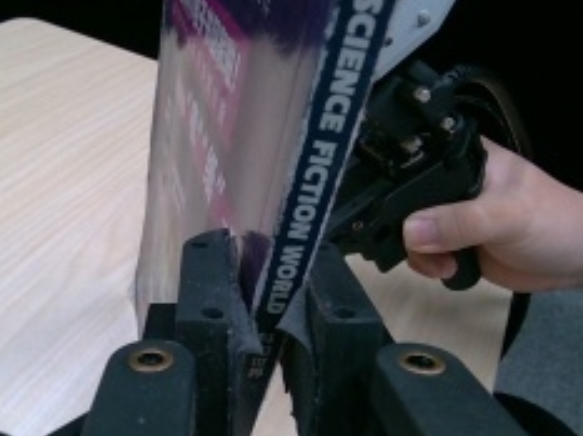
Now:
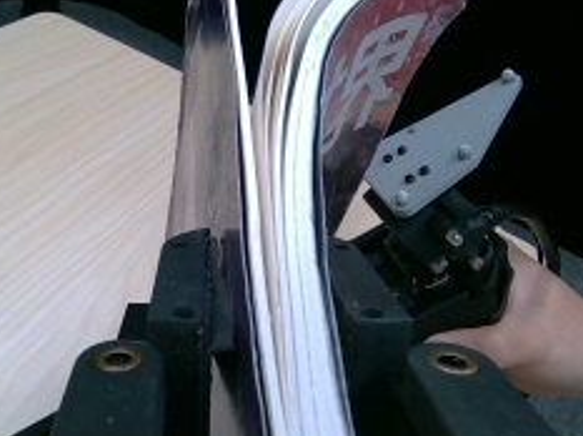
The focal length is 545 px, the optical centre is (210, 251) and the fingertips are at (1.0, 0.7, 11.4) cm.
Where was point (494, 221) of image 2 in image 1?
[459, 79]
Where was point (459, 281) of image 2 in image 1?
[433, 156]
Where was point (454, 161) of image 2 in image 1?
[414, 28]
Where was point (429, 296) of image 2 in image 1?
[405, 174]
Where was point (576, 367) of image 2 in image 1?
[559, 239]
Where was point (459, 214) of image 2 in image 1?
[425, 81]
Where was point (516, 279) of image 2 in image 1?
[490, 161]
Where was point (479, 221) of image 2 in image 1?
[444, 80]
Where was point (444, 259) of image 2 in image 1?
[417, 138]
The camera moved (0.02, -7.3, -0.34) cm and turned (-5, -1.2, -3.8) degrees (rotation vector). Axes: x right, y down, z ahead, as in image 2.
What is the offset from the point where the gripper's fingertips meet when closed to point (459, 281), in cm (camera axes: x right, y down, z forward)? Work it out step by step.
In image 1: (433, 156)
Lens distortion: small
Without the rotation = (433, 156) rotated by (5, 1.2, 3.8) degrees = (458, 121)
Shift in y = 121 - 281 = -160 px
Pixels from centre = 121 - 251 = -130 px
Depth = (focal length * move down - pixels from centre * move ahead) / shift = (545 * (-7.3) - (-130) * (-0.34)) / (-160) = (-3978.5 - 44.2) / (-160) = -4022.7 / (-160) = 25.1 cm
Right of the camera = (x - centre x) * depth / focal length = (459 - 210) * 25.1 / 545 = 11.5 cm
Down from the camera = (y - centre y) * depth / focal length = (281 - 251) * 25.1 / 545 = 1.4 cm
Offset = (right, down, depth) - fingertips = (11.5, 1.4, 25.1) - (1.0, 0.7, 11.4) = (10.5, 0.7, 13.7) cm
Is that point where the fingertips would close? no
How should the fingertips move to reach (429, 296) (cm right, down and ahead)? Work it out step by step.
In image 1: (405, 174)
Lens distortion: small
Without the rotation = (405, 174) rotated by (5, 1.2, 3.8) degrees = (427, 138)
Shift in y = 138 - 296 = -158 px
Pixels from centre = 138 - 251 = -113 px
Depth = (focal length * move down - pixels from centre * move ahead) / shift = (545 * (-7.3) - (-113) * (-0.34)) / (-158) = (-3978.5 - 38.42) / (-158) = -4016.92 / (-158) = 25.4 cm
Right of the camera = (x - centre x) * depth / focal length = (429 - 210) * 25.4 / 545 = 10.2 cm
Down from the camera = (y - centre y) * depth / focal length = (296 - 251) * 25.4 / 545 = 2.1 cm
Offset = (right, down, depth) - fingertips = (10.2, 2.1, 25.4) - (1.0, 0.7, 11.4) = (9.2, 1.4, 14.0) cm
Is that point where the fingertips would close? no
